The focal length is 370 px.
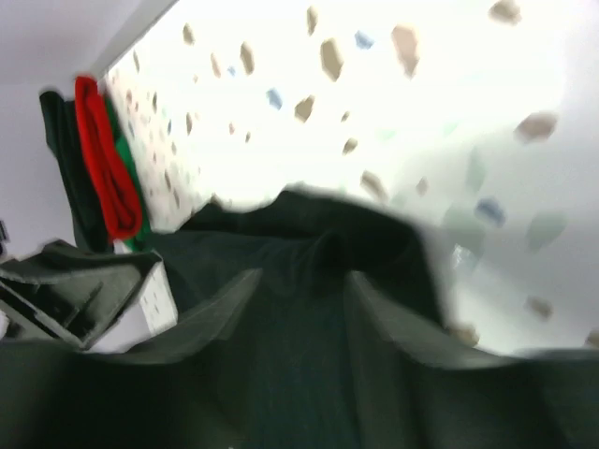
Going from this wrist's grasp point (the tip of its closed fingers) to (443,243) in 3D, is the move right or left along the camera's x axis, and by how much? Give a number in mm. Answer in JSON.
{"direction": "right", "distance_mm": 57}

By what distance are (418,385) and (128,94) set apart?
0.442 metres

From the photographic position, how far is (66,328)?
0.316 meters

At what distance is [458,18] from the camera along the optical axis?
0.119 m

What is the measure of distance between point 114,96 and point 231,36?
29.9cm

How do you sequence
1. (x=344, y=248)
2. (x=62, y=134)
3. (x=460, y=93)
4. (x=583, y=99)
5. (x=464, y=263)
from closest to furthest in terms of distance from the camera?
(x=583, y=99)
(x=460, y=93)
(x=464, y=263)
(x=344, y=248)
(x=62, y=134)

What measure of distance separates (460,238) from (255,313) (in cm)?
8.5

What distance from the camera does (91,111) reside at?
17.34 inches

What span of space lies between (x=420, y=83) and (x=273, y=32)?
0.092 meters

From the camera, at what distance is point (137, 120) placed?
0.405 metres

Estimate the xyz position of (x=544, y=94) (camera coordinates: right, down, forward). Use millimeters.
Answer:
(70, -40, 107)

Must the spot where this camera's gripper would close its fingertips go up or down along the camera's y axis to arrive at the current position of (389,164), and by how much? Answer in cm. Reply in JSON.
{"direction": "up", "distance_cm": 4.7}

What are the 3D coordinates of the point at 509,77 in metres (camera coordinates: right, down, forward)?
(0.063, -0.048, 0.113)

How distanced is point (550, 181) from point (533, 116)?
0.069ft

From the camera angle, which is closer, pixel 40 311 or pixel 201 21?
pixel 201 21

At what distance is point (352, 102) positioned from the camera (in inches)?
6.47

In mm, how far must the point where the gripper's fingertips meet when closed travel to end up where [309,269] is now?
59

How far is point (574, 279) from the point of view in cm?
11.7

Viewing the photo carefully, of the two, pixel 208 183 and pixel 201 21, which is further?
pixel 208 183

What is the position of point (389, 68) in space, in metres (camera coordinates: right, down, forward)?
(0.033, -0.064, 0.144)

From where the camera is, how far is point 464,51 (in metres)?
0.121

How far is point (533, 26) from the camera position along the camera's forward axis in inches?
4.10

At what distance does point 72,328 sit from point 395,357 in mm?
340

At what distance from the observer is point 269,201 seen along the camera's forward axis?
0.246 meters

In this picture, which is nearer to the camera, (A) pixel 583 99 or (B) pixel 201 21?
(A) pixel 583 99

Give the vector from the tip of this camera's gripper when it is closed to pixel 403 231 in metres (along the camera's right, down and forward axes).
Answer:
(0.044, -0.017, 0.014)

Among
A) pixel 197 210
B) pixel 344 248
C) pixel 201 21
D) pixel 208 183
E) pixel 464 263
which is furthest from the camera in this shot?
pixel 197 210
